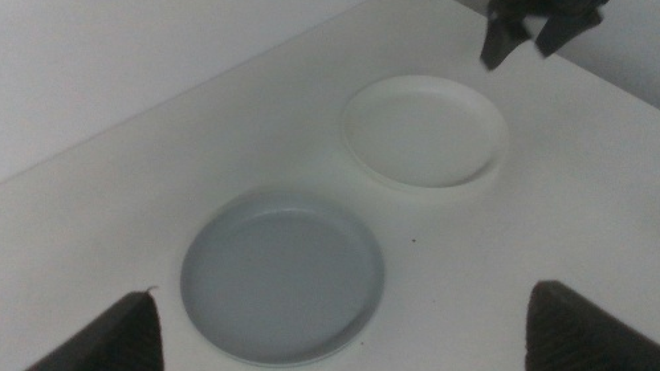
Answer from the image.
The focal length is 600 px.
depth of the surface at 267,149
Answer: 68 cm from the camera.
Straight-line distance, the surface at 219,54 to the surface at 447,317?
Answer: It's about 43 cm.
does the surface at 447,317 exceed 40 cm in distance from the camera
True or false?
Answer: true
What's the distance to the surface at 553,133 from the camera position?
Answer: About 69 cm from the camera.
Looking at this photo, is the surface at 465,199 or the surface at 219,54 farther from where the picture was taken?
Answer: That would be the surface at 219,54.
What's the distance from my viewpoint to the surface at 561,137?
Answer: Its depth is about 69 cm.
What's the 3D distance the surface at 553,133 to the surface at 465,199?
Answer: About 15 cm apart.
What's the depth to the surface at 35,211?
Answer: 63 cm, roughly.
